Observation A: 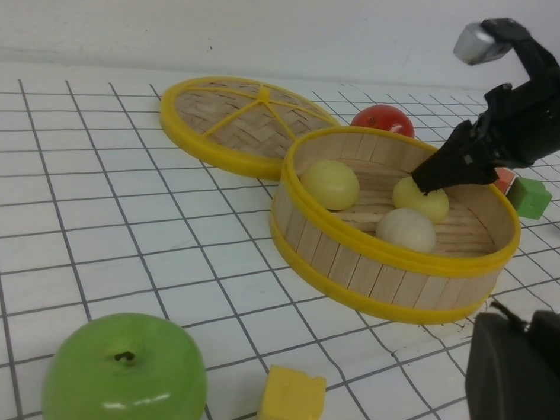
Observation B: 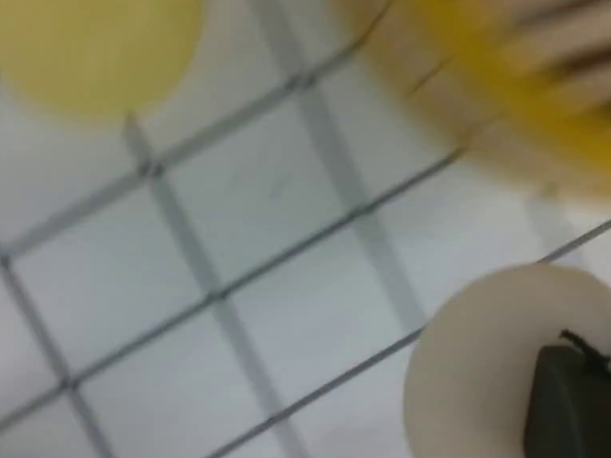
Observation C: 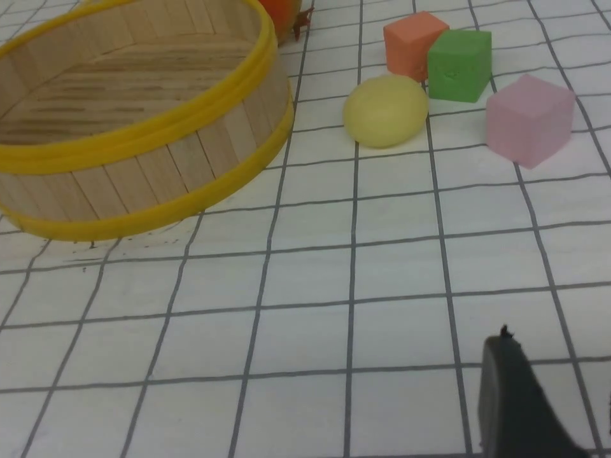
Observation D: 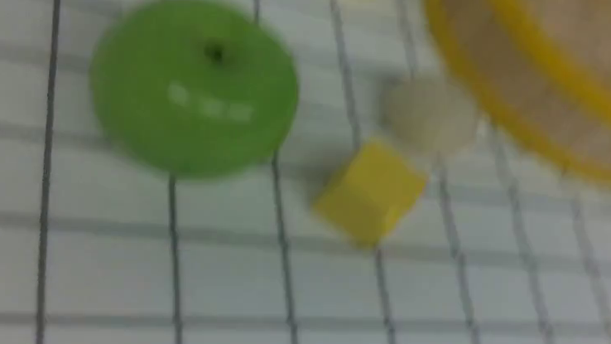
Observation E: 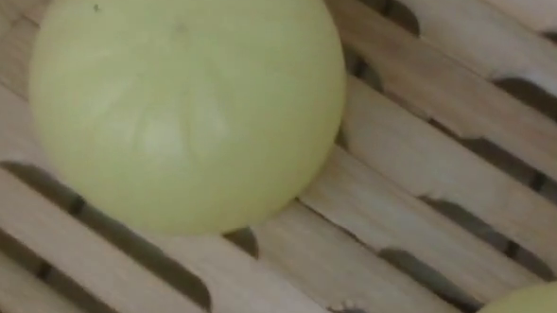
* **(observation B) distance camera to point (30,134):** 19.4 cm
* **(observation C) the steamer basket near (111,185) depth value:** 33.2 cm
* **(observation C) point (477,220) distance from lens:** 31.1 cm
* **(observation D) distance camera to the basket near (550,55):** 38.9 cm
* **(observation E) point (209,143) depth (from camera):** 15.2 cm
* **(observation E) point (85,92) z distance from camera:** 15.0 cm
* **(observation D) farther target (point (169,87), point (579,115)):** Point (579,115)
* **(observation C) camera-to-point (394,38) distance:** 40.8 cm
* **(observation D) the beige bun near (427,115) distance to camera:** 38.4 cm
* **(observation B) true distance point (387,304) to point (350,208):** 3.0 cm
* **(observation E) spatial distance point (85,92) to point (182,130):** 1.8 cm
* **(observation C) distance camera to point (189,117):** 32.5 cm
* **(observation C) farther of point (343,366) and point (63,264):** Point (63,264)
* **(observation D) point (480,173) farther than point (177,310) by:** 11.1 cm
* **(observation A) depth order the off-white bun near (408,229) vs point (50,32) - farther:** Point (50,32)
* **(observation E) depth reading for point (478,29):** 17.9 cm
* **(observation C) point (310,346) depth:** 27.8 cm
